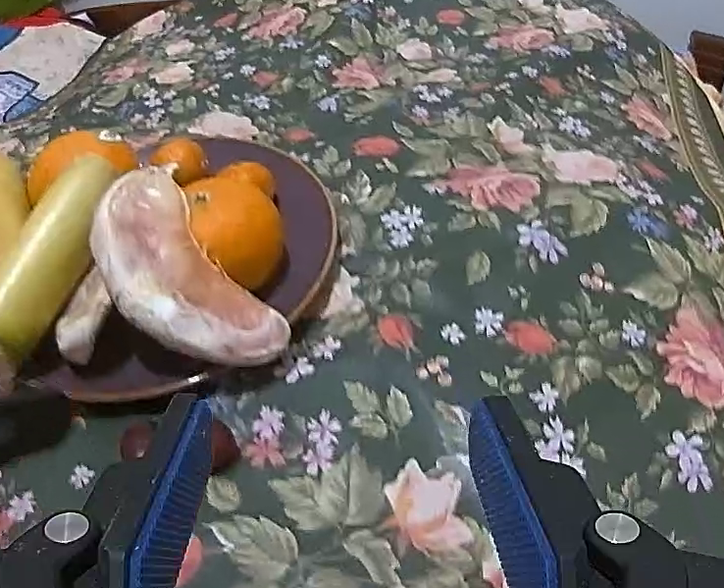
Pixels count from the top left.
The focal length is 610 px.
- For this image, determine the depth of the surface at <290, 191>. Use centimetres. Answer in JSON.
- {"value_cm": 32.4}
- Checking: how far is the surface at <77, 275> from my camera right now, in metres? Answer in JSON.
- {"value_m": 0.252}
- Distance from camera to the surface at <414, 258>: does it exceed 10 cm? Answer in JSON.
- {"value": true}
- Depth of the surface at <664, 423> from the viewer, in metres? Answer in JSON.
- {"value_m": 0.239}
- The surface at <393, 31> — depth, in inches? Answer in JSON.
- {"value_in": 21.6}
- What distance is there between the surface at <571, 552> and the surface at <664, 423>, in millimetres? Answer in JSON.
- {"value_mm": 195}
